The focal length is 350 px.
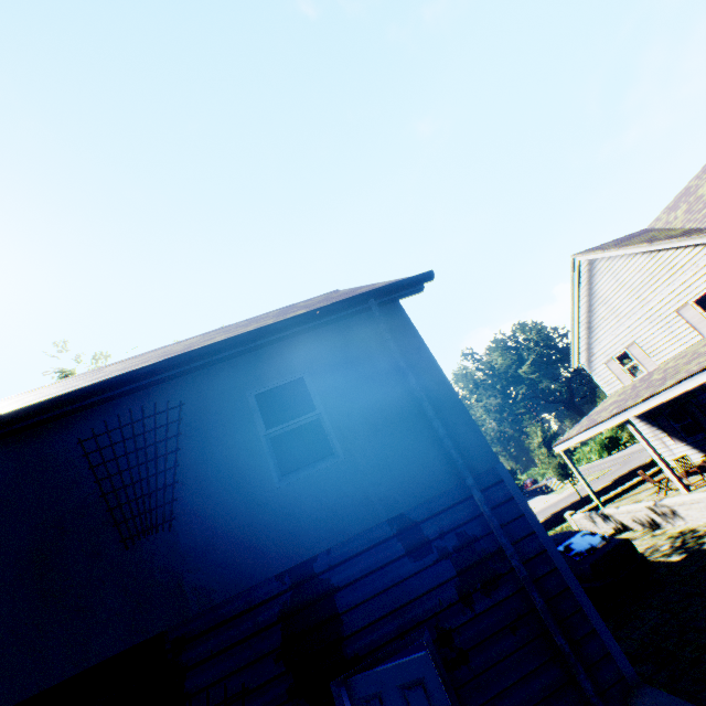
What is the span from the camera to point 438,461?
17.0 feet

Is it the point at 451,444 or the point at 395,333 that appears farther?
the point at 395,333

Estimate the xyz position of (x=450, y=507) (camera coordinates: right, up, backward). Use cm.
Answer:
(135, -214, -488)

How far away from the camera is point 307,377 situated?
580cm

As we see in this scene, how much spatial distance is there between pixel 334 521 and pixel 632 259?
19.4m

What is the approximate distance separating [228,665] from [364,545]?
1971mm

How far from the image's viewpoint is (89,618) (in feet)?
13.8

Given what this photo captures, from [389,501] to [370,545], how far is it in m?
0.61

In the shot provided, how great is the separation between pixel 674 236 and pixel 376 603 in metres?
19.1

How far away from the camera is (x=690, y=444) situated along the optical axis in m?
17.3

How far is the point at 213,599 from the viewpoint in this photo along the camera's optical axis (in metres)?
4.31

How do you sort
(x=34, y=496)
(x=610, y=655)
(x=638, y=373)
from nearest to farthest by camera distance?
(x=610, y=655), (x=34, y=496), (x=638, y=373)

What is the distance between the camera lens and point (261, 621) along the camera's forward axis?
13.8 feet

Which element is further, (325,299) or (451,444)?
(325,299)

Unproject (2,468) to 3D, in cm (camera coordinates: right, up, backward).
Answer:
(-497, -164, -501)

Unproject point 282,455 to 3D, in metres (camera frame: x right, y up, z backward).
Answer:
(-2.86, -4.17, -14.44)

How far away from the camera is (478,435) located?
213 inches

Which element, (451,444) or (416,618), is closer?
(416,618)

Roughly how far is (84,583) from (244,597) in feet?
6.54

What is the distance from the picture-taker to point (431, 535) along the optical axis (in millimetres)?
4711

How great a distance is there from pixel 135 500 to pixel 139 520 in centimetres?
28

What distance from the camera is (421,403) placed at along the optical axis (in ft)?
18.1

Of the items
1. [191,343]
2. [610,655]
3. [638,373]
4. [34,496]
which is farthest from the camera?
[638,373]
